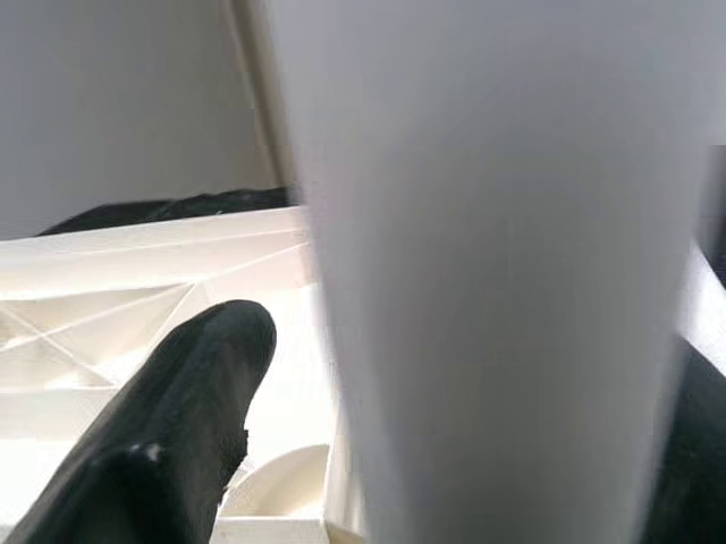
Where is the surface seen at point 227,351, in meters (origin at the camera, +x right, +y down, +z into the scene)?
(-0.022, 0.014, 0.074)

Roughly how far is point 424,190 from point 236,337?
47mm

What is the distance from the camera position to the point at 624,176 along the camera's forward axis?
0.045 m

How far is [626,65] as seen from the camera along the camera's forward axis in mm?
43

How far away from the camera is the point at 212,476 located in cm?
6.5

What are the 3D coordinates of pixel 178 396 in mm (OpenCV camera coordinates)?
(-25, 17, 61)

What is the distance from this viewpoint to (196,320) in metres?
0.078

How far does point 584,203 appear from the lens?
4.7 centimetres

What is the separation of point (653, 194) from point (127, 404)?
2.66 inches

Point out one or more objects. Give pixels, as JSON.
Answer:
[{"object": "leg", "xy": [488, 283]}]

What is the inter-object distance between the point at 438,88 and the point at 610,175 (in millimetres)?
19

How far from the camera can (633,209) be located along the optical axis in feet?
0.153

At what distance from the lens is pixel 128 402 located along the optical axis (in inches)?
2.41

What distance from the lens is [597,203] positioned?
0.152ft
